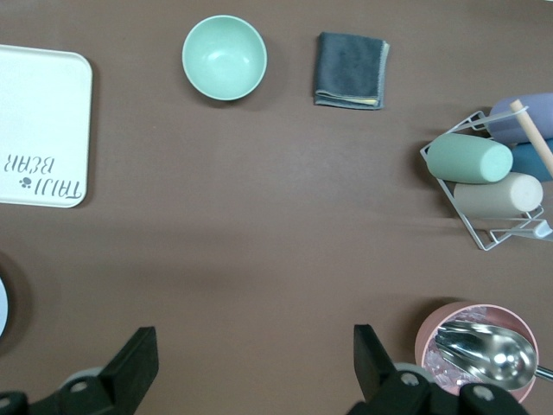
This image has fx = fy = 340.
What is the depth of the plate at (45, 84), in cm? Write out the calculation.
True span ≈ 26.8 cm
Edges: (46, 50), (46, 206)
Span in the image = 206 - 50 = 156 px
Depth = focal length · true span / span in the image = 340 · 26.8 / 156 = 58.4 cm
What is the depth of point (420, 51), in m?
0.600
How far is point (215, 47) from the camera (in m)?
0.568
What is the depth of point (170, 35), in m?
0.581
